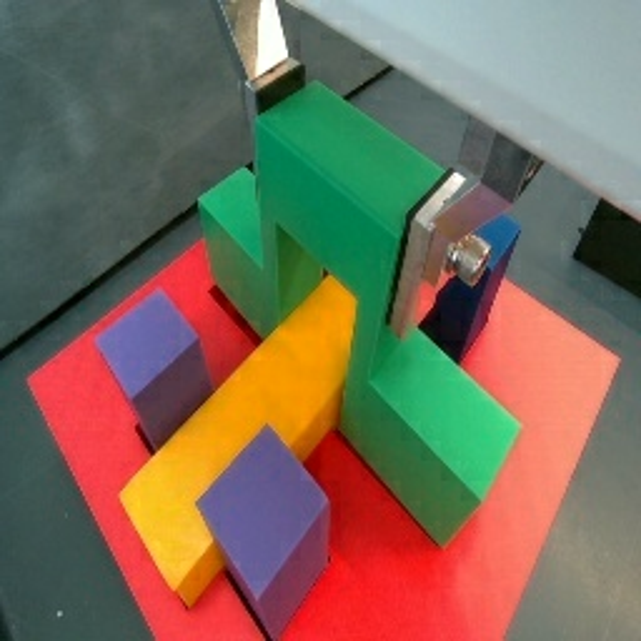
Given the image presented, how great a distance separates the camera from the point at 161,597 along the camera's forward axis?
158 mm

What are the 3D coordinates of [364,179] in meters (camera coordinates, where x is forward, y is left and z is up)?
(0.121, -0.016, 0.033)

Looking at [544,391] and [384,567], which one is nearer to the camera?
[384,567]

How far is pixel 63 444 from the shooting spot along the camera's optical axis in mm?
192

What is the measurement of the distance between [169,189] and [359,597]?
297 mm

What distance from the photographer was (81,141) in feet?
1.026

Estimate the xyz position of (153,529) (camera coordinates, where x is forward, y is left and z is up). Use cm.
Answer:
(14.5, 5.9, -5.7)

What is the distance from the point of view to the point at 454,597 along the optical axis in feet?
0.517

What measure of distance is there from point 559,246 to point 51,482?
405mm

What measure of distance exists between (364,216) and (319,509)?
68 millimetres

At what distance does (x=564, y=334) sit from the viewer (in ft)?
0.725

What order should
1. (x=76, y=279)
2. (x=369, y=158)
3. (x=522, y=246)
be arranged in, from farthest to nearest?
(x=522, y=246)
(x=76, y=279)
(x=369, y=158)

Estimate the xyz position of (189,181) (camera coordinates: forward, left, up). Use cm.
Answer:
(35.9, 11.4, 9.8)

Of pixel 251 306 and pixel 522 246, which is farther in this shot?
pixel 522 246

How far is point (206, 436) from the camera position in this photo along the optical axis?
163 millimetres

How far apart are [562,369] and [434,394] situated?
10.5cm

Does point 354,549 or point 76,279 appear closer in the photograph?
point 354,549

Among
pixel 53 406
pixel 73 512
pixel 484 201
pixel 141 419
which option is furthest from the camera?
pixel 73 512

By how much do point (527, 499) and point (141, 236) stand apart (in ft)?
1.032

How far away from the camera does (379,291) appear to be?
125mm

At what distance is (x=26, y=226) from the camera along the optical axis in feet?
0.961

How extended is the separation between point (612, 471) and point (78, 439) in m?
0.302

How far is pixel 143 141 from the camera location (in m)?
0.338
